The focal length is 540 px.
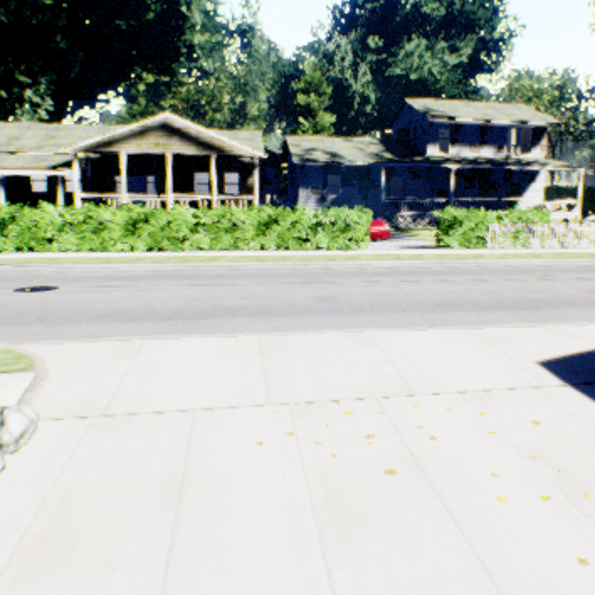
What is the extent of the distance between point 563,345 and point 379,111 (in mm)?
55231

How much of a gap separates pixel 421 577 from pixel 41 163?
109ft

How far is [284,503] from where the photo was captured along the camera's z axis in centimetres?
540

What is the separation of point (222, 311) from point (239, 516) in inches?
310

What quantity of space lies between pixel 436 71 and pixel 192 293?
45.5 meters

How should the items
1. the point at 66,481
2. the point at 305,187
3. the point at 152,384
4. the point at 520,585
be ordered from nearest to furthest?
the point at 520,585, the point at 66,481, the point at 152,384, the point at 305,187

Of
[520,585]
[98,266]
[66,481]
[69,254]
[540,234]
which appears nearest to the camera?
[520,585]

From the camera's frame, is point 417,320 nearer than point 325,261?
Yes

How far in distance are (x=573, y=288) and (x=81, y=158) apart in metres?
29.6

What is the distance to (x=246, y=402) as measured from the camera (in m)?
7.76

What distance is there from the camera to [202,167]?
1437 inches

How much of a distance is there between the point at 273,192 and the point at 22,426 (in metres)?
55.4

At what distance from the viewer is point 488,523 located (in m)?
4.97

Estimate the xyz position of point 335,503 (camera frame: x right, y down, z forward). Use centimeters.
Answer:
(39, 196, 537)

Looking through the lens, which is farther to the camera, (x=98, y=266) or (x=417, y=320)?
(x=98, y=266)

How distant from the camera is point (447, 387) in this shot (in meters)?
8.14

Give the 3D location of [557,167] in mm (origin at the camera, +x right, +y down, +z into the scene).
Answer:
(18834, -9456, 36514)

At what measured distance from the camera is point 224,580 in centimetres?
445

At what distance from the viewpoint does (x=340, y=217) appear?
2324 cm

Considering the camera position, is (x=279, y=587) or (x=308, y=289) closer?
(x=279, y=587)

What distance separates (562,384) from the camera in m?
8.17

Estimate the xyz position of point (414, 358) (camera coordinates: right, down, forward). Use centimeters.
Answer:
(206, 103, 930)

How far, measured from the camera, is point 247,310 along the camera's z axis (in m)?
13.0
